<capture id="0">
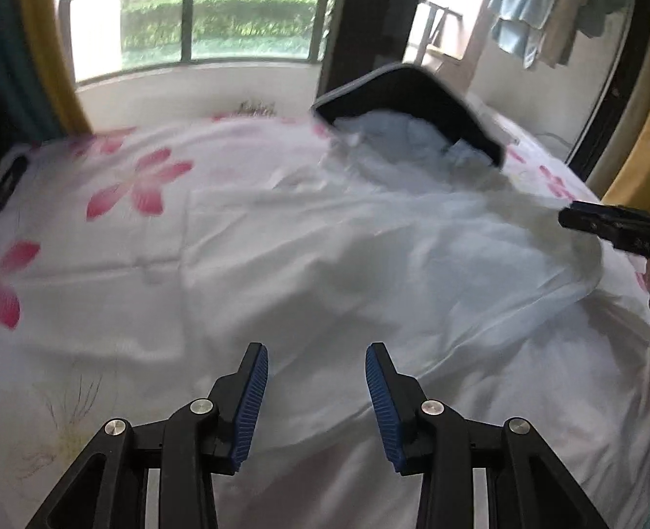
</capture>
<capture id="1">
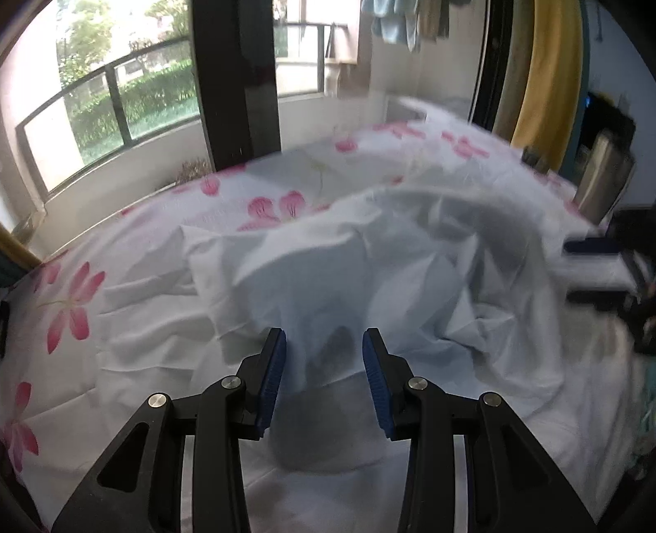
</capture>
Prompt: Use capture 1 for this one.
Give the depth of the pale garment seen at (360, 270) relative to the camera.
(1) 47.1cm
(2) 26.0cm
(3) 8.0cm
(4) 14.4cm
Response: (4) 14.4cm

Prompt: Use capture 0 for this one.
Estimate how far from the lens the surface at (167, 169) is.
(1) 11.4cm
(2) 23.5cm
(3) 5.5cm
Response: (2) 23.5cm

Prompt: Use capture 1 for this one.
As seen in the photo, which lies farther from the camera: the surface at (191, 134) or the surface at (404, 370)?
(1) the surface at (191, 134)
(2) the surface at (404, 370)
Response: (1) the surface at (191, 134)

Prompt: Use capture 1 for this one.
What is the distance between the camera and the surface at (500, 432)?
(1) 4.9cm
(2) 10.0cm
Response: (1) 4.9cm

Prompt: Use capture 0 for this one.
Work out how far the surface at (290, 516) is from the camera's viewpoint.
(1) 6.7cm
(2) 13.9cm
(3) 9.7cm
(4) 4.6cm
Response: (3) 9.7cm

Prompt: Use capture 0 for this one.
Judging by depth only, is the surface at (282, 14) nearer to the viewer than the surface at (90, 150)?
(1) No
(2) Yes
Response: (1) No

